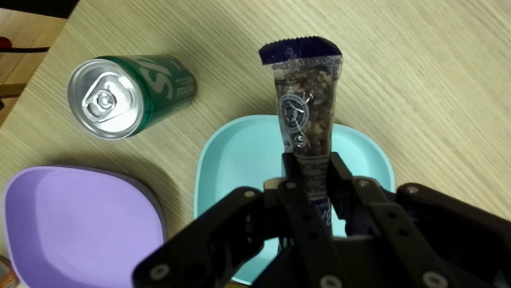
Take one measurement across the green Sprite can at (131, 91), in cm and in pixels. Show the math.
Real size ≈ 5.6 cm
Endpoints: (131, 56), (132, 135)
Apparent size = √((132 - 131)² + (135 - 56)²) = 79 px
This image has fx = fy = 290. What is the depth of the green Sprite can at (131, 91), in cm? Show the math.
Depth = focal length × real size / apparent size = 290 × 5.6 / 79 = 20.6 cm
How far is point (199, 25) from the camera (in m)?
0.275
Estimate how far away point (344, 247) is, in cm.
9.1
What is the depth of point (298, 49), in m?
0.144
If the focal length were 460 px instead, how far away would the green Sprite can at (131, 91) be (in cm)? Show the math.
Depth = focal length × real size / apparent size = 460 × 5.6 / 79 = 32.6 cm
